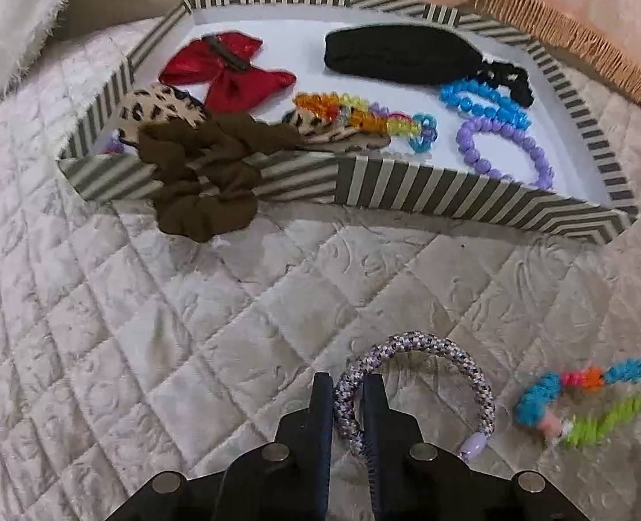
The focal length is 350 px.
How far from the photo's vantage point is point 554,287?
160 millimetres

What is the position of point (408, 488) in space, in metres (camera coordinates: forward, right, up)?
(0.064, 0.019, -0.049)

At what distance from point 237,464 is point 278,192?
0.400ft

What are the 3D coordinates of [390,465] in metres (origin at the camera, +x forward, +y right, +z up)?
(0.071, 0.016, -0.048)

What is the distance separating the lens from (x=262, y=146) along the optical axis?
0.134 metres

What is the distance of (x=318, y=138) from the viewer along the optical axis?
0.551 ft

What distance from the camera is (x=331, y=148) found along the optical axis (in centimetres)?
17.0

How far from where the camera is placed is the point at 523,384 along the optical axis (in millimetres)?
133

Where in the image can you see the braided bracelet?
(424, 344)

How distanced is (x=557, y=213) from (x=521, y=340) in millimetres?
72

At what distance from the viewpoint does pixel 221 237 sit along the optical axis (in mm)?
163

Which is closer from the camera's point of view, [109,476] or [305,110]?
[109,476]

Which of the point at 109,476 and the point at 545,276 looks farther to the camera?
the point at 545,276

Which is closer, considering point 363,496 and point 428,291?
point 363,496

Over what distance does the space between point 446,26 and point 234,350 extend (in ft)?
1.070

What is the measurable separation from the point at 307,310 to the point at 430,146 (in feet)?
0.399

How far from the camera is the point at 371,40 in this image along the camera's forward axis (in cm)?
21.9

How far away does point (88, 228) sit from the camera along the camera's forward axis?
165 millimetres
